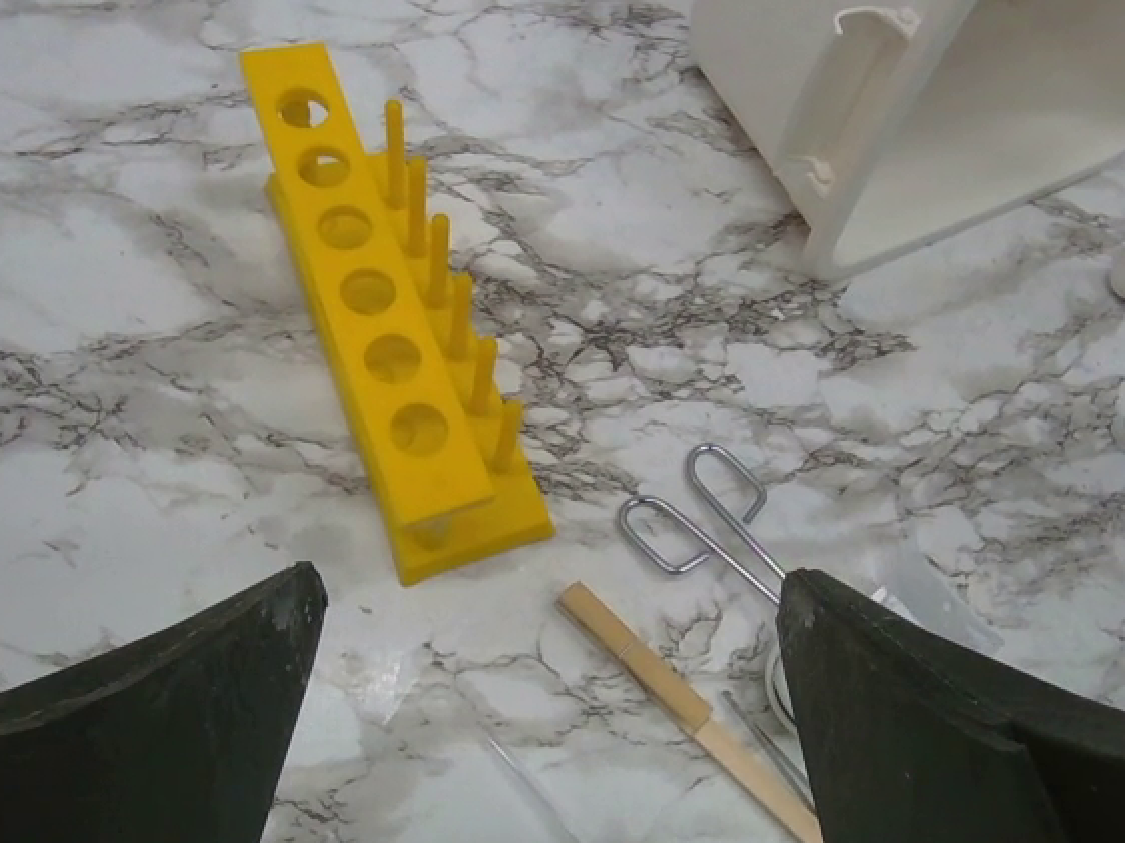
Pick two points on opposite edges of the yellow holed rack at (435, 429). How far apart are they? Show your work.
Physical size ≈ 24.6 cm
Edges: (308, 44), (483, 557)
Apparent size = √((483 - 308)² + (557 - 44)²) = 542 px
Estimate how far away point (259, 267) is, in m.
0.411
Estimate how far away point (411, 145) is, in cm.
45.4
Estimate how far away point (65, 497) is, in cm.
35.6
